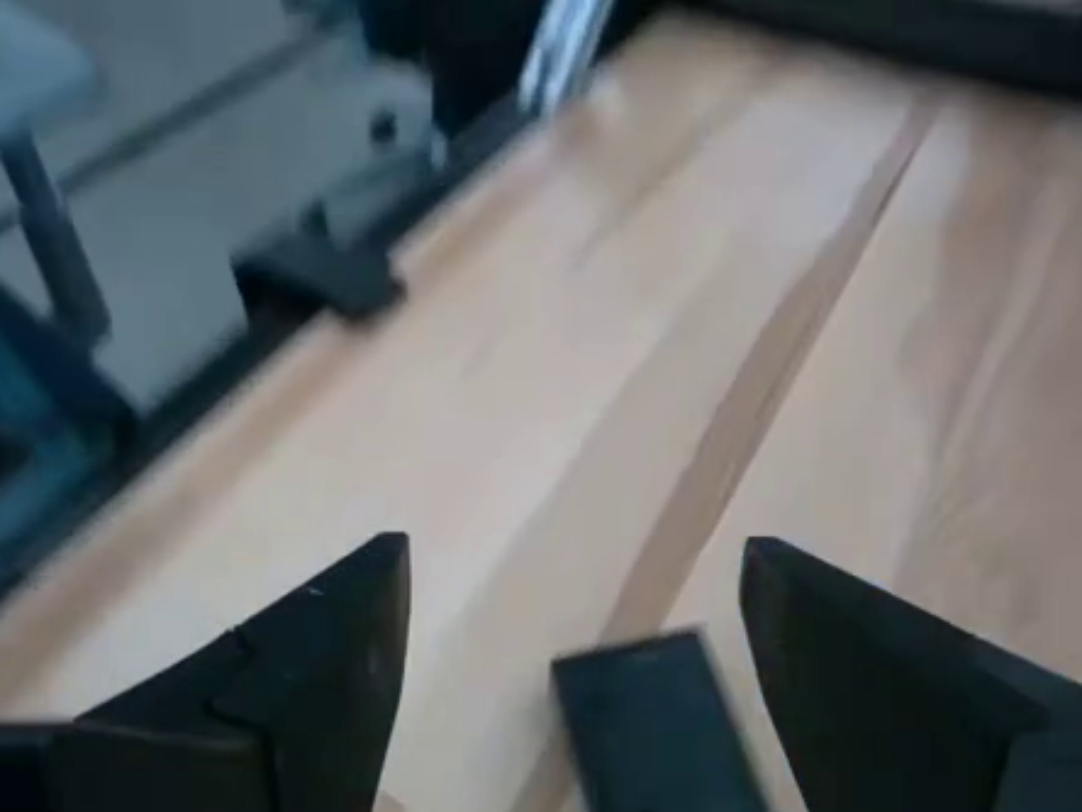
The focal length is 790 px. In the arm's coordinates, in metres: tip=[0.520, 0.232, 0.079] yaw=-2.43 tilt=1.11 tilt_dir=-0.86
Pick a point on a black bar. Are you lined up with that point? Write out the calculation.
Black bar: pixel (661, 747)
Spot straight below the gripper: (554, 776)
Error right in the picture ≈ 0.020 m
Error up in the picture ≈ 0.000 m
Picture right, in the arm's axes = (cos(yaw), sin(yaw)) = (cos(-2.43), sin(-2.43)) = (-0.757, -0.653)
Picture up, in the arm's axes = (-sin(yaw), cos(yaw)) = (0.653, -0.757)
Move = error right × picture right + error up × picture up = 0.020 × (-0.757, -0.653) + 0.000 × (0.653, -0.757) = (-0.015, -0.013) m
Target = tip + move = (0.520, 0.232) + (-0.015, -0.013) = (0.505, 0.219) m
Length of the move = √((-0.015)² + (-0.013)²) = 0.01985 m
Lined up (within 0.02 m)? 0.01985 < 0.02, so yes
